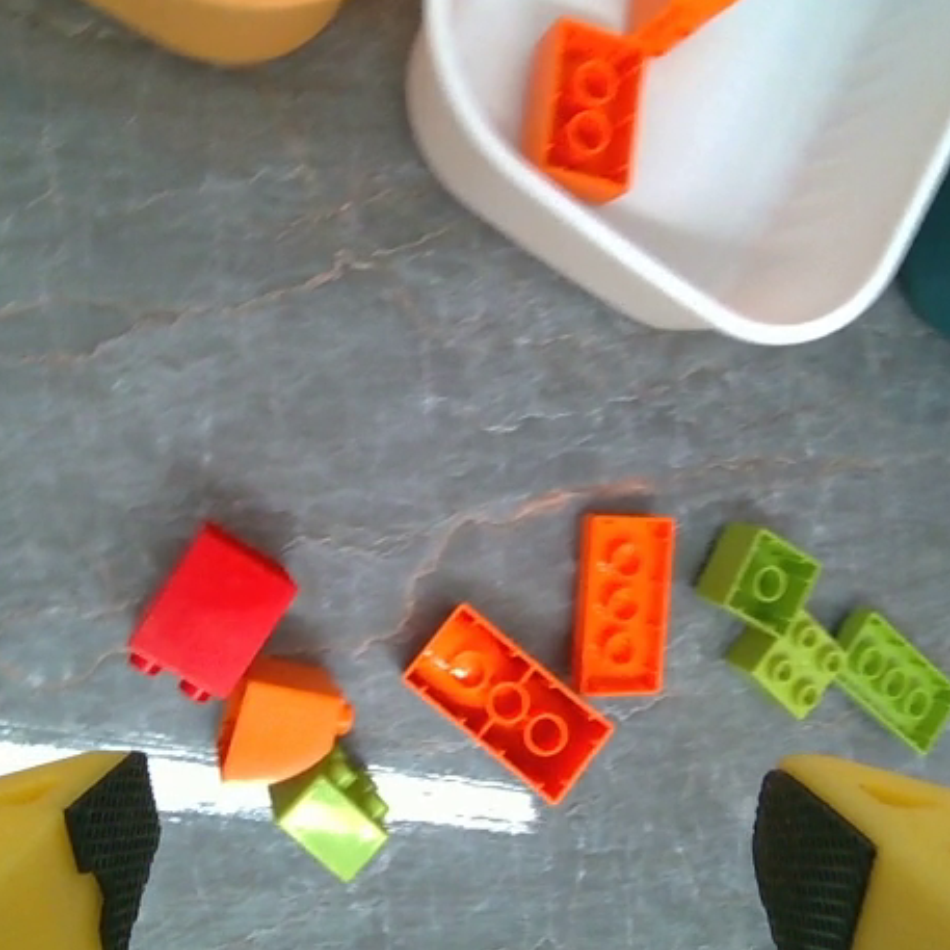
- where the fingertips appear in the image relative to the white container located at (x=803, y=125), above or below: Below
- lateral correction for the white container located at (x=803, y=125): Right
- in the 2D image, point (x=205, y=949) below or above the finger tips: Below
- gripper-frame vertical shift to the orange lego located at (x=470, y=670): Down by 9.8 cm
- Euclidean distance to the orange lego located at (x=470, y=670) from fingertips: 17.6 cm
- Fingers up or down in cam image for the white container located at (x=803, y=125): Up
